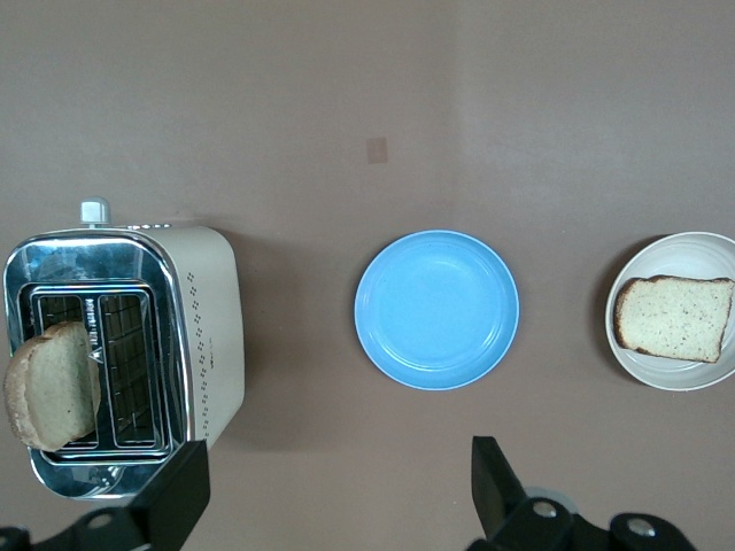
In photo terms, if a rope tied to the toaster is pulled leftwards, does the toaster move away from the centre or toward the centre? Away from the centre
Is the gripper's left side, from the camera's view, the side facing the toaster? Yes
